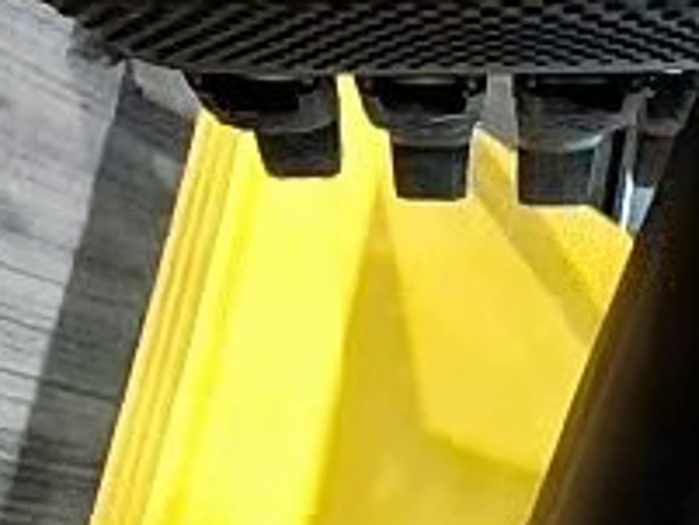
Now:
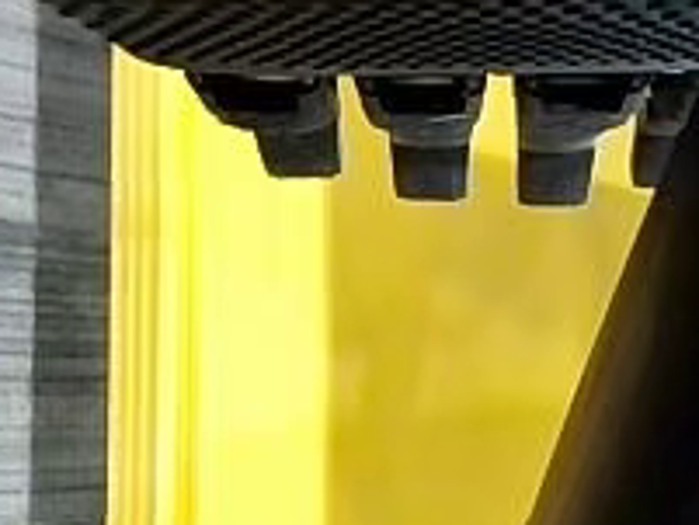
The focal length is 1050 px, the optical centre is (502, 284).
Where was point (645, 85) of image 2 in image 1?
on the gripper
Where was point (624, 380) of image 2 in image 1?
on the gripper
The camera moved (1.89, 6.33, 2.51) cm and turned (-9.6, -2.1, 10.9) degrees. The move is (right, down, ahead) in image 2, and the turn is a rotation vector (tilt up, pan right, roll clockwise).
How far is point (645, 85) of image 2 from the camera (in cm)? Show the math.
In image 1: it moves with the camera, so can't triangulate
Depth ≈ 13.7 cm
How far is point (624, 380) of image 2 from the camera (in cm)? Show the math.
In image 1: it moves with the camera, so can't triangulate
Depth ≈ 7.3 cm
